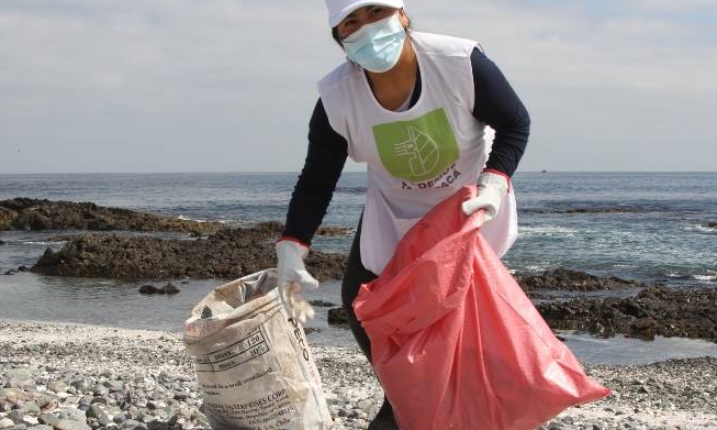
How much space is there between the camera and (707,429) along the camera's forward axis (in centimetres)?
579

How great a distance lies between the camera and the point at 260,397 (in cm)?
370

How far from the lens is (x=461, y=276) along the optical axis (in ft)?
10.4

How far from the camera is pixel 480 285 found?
3.22 meters

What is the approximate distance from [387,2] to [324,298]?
1097 cm

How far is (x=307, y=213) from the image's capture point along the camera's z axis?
3.54 meters

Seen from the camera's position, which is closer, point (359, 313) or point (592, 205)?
point (359, 313)

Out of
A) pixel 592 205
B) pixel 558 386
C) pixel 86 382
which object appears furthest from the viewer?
pixel 592 205

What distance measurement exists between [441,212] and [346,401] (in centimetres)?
267

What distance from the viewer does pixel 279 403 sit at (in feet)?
12.2

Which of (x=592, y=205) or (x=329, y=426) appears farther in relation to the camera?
(x=592, y=205)

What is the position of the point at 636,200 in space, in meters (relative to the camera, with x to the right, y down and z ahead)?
(16.16, -0.82, 50.72)

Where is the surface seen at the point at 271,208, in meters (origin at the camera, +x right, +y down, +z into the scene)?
(-4.38, -0.33, 43.48)

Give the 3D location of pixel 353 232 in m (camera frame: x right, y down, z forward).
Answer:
(-0.17, 0.54, 26.56)

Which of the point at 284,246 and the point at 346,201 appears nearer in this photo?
the point at 284,246

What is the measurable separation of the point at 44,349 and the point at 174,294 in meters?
5.81

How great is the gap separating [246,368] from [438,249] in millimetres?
1040

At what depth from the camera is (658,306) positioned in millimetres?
12411

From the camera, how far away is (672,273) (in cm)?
1787

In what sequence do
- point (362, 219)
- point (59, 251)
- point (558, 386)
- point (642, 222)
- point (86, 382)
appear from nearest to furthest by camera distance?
point (558, 386)
point (362, 219)
point (86, 382)
point (59, 251)
point (642, 222)

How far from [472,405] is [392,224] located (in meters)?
0.82

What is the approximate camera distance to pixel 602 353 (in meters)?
10.1

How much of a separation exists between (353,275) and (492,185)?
0.75 meters
